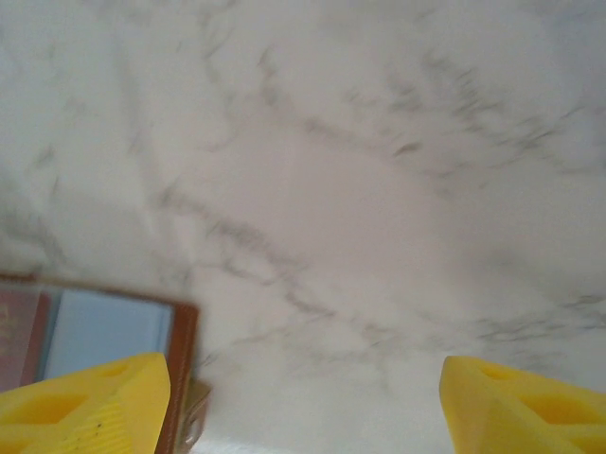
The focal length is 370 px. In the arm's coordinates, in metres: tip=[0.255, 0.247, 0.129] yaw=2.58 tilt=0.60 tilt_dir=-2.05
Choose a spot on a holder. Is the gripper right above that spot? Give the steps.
Holder: at (185, 378)
Spot straight below the gripper: (317, 328)
Offset right in the image ≈ -0.071 m
Offset up in the image ≈ -0.027 m
Image right, in the arm's axes = (cos(yaw), sin(yaw)) = (cos(2.58), sin(2.58)) = (-0.846, 0.533)
Image up, in the arm's axes = (-sin(yaw), cos(yaw)) = (-0.533, -0.846)
Move = offset right * image right + offset up * image up = -0.071 * (-0.846, 0.533) + (-0.027) * (-0.533, -0.846) = (0.074, -0.015) m
Goal = tip + move = (0.255, 0.247) + (0.074, -0.015) = (0.329, 0.232) m
Length of the move = sqrt(0.074^2 + (-0.015)^2) = 0.076 m
Lined up (within 0.02 m)? 0.076 >= 0.02, so no
